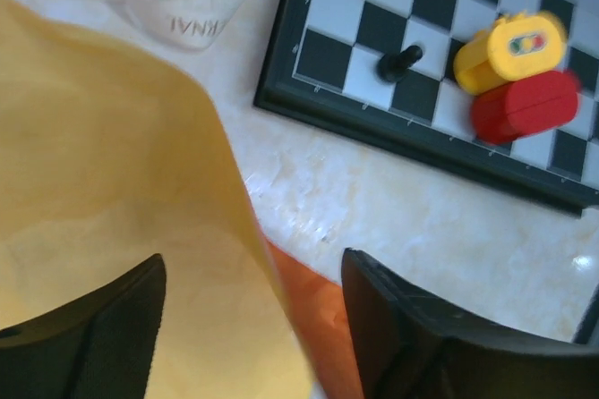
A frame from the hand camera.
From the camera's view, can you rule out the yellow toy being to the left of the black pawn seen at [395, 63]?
Yes.
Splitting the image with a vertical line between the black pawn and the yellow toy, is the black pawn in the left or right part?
Left.
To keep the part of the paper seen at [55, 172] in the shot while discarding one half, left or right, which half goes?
Right.
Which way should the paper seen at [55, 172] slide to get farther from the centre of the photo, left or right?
Left.
